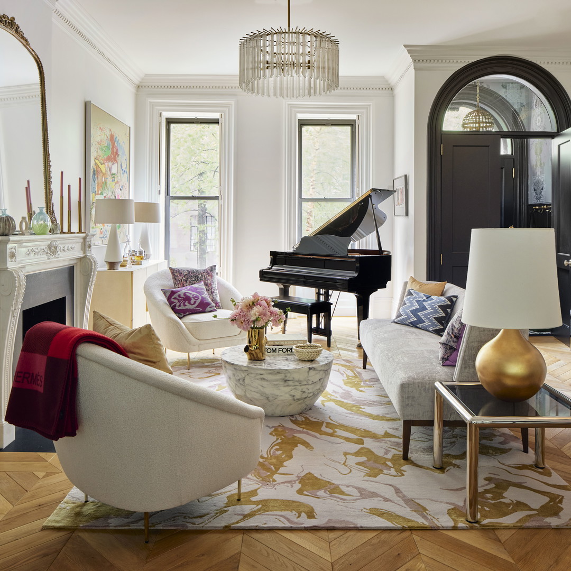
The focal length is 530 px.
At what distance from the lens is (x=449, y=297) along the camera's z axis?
4.11m

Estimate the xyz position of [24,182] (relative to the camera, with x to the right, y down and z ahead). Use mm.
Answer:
(-1786, -704, 3639)

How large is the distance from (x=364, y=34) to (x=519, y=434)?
169 inches

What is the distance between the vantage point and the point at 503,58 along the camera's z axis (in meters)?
6.00

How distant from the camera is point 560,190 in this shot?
19.7 ft

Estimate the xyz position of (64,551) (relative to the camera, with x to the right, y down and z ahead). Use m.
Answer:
(-0.84, 1.01, 2.02)

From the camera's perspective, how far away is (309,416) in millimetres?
3533

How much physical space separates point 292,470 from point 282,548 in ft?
2.20

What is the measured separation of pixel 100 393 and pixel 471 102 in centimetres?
665

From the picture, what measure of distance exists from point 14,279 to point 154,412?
1600 millimetres

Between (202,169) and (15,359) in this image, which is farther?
(202,169)

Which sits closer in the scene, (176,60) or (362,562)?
(362,562)

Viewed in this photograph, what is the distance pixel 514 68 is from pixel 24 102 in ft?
16.9

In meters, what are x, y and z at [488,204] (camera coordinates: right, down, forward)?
(2.36, -0.94, 6.18)

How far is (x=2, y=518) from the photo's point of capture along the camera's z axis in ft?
7.41

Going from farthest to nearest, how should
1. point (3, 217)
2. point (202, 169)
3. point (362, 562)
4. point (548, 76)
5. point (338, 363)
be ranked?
point (202, 169) > point (548, 76) > point (338, 363) > point (3, 217) > point (362, 562)

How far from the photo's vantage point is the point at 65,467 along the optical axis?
7.18ft

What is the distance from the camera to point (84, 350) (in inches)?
75.8

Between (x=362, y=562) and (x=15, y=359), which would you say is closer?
(x=362, y=562)

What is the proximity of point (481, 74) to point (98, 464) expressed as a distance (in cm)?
587

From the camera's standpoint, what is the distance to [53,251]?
3.62 m

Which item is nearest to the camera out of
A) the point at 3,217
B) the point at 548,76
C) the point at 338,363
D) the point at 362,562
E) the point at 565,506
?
the point at 362,562

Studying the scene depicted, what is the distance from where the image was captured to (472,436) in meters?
2.14
